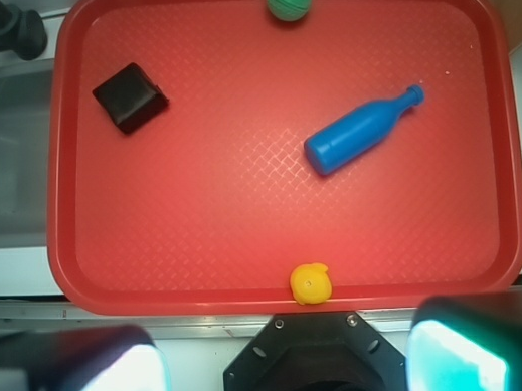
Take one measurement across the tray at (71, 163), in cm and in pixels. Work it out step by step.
Physical span ≈ 41.2 cm
Opposite edges: (50, 148), (520, 148)
Apparent span = 520 - 50 = 470 px
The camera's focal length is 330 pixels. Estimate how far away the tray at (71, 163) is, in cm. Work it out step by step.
Depth = focal length * physical span / apparent span = 330 * 41.2 / 470 = 28.9 cm
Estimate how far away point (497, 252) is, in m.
0.294
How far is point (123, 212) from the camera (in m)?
0.280
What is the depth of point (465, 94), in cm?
30.3
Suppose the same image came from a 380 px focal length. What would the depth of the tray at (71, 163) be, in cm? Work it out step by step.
Depth = focal length * physical span / apparent span = 380 * 41.2 / 470 = 33.3 cm
